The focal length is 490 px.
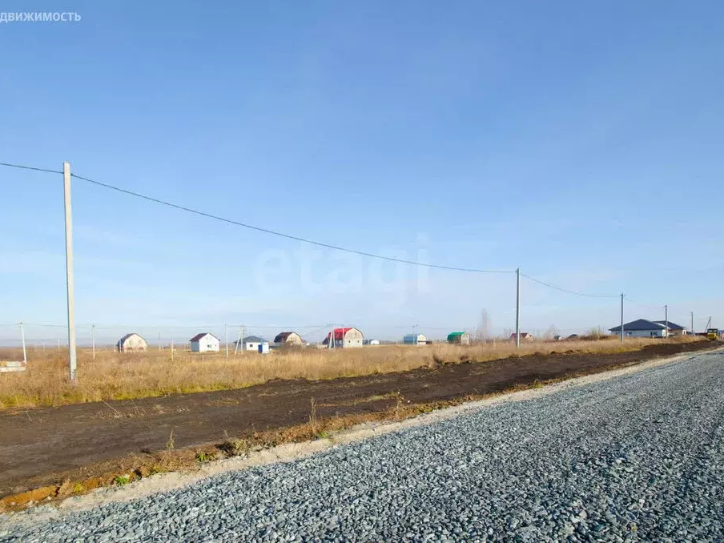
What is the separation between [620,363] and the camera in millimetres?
36324

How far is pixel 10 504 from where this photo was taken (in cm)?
627

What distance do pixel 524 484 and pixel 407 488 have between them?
1630 mm

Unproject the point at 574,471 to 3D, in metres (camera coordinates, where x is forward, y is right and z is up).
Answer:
(7.43, 3.15, -2.98)

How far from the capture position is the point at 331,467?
7.80 metres

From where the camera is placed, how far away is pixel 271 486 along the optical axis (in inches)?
266

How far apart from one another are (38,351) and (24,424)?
39636 mm

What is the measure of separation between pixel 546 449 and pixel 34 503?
8.00 metres

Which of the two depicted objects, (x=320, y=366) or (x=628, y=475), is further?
(x=320, y=366)

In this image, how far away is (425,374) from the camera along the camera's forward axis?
26.8 meters

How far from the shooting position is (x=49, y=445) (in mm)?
9526

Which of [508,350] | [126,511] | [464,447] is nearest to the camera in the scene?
[126,511]

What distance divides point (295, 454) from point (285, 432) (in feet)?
5.94

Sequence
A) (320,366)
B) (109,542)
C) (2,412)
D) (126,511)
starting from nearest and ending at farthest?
(109,542) → (126,511) → (2,412) → (320,366)

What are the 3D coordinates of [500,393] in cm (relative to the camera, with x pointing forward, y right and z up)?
(1854, 513, -459)

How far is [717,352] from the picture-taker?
164 feet

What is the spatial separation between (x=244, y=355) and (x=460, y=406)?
2462 cm

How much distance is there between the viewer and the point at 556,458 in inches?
324

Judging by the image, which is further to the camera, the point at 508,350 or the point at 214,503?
the point at 508,350

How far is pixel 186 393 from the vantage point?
17.6 meters

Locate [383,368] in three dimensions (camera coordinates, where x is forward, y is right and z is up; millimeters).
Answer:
(28372, 1196, -5659)

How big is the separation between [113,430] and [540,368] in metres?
25.8

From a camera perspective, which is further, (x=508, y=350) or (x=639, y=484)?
(x=508, y=350)
